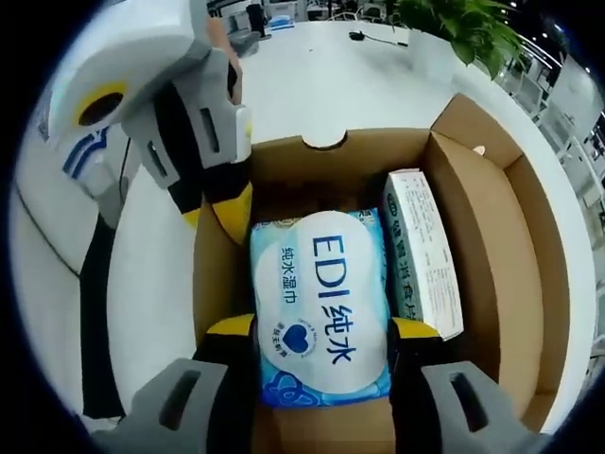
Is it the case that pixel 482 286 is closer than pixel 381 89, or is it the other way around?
pixel 482 286

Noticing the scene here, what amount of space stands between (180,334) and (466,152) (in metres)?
0.32

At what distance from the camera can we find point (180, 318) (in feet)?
0.52

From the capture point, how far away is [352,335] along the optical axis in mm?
96

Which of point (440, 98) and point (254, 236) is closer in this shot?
point (254, 236)

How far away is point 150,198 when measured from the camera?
22.1cm

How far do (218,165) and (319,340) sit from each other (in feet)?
0.36

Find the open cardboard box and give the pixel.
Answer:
[487,236]

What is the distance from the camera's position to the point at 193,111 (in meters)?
0.07

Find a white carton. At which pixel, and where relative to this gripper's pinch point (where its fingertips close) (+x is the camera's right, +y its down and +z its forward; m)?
[423, 251], offset (0.052, -0.043, -0.020)

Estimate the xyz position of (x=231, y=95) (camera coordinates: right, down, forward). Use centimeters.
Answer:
(-4.7, -7.4, 8.4)

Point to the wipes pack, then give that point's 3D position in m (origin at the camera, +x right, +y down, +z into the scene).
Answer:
(321, 307), at (0.002, 0.042, 0.103)

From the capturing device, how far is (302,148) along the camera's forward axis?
0.390ft

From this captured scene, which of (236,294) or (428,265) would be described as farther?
(236,294)

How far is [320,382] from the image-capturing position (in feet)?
0.28

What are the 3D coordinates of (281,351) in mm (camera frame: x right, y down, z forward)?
(-20, 67, 96)

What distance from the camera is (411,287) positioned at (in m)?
0.11

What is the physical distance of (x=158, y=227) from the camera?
20.0cm

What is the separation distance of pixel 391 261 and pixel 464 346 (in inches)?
3.31

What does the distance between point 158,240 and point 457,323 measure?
1.002 ft
